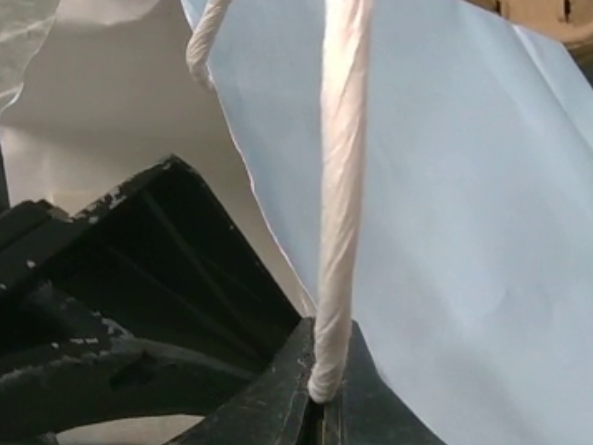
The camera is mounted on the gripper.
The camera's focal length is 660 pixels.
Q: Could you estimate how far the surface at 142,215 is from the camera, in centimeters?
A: About 14.5 centimeters from the camera.
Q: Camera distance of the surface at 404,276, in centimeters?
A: 18.7 centimeters from the camera.
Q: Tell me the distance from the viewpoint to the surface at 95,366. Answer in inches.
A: Somewhere near 4.2 inches.
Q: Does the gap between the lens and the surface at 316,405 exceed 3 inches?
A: Yes
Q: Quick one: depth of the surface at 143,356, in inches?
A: I'd say 4.4 inches.
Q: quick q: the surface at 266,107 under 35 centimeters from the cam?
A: Yes
